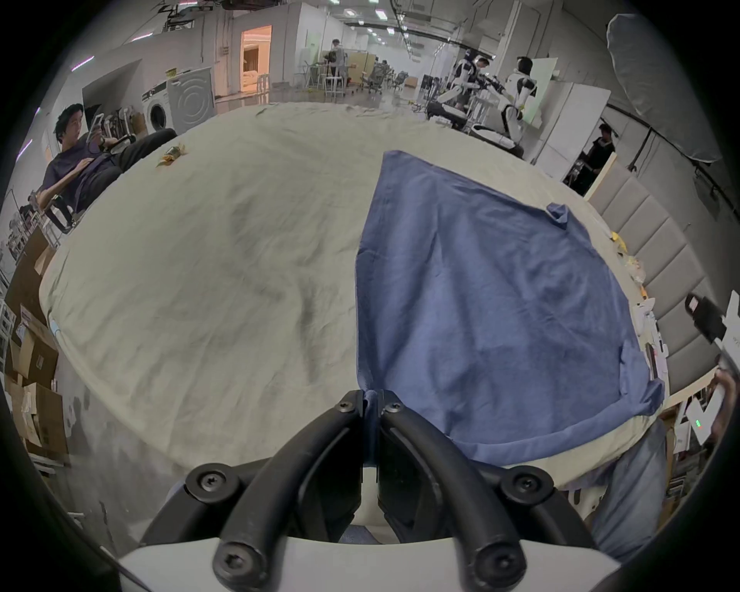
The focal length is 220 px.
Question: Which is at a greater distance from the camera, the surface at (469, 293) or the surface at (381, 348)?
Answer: surface at (469, 293)

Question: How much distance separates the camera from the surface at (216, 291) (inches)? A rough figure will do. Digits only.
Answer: 7

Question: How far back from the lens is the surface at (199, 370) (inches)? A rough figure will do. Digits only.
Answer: 5

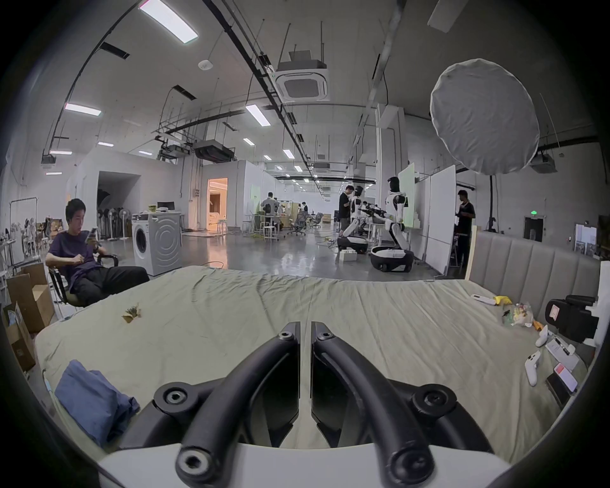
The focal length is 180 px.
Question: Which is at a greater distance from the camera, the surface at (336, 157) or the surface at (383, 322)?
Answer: surface at (336, 157)

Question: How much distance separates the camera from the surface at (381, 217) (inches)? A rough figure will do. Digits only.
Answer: 104

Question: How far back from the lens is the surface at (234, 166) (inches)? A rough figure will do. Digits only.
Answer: 258

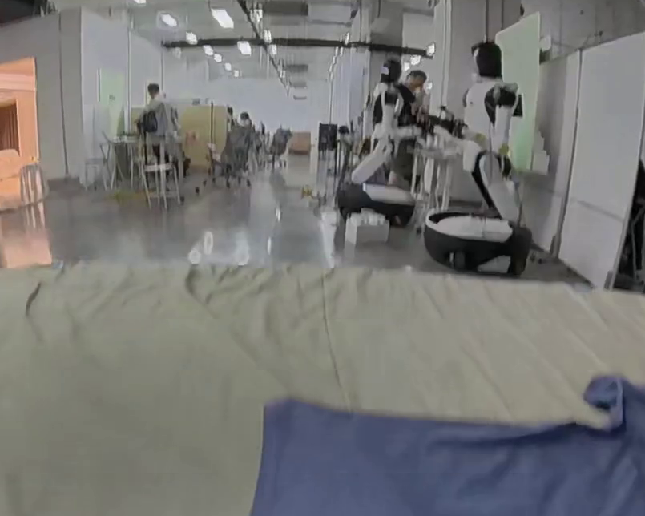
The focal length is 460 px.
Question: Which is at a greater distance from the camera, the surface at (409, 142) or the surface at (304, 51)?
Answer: surface at (304, 51)

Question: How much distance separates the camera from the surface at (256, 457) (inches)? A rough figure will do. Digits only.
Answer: 16

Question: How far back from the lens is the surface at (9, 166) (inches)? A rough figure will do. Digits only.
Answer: 239

